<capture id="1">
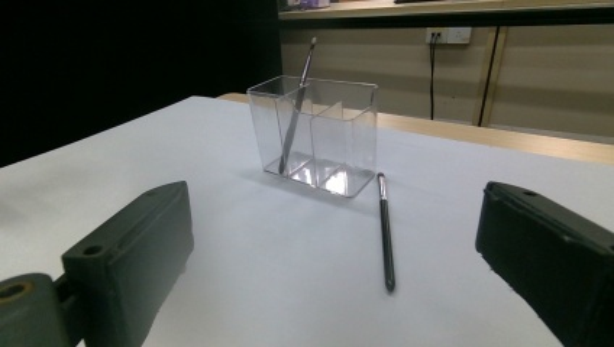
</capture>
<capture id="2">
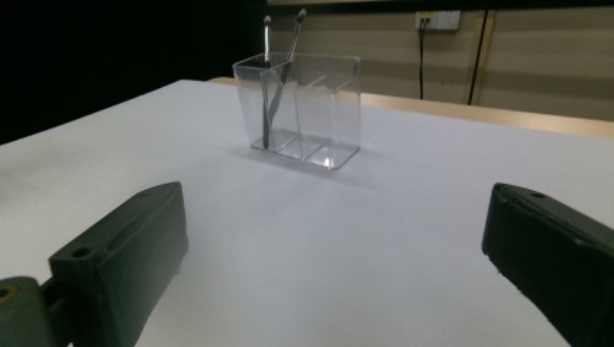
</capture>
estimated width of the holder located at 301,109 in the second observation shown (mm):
132
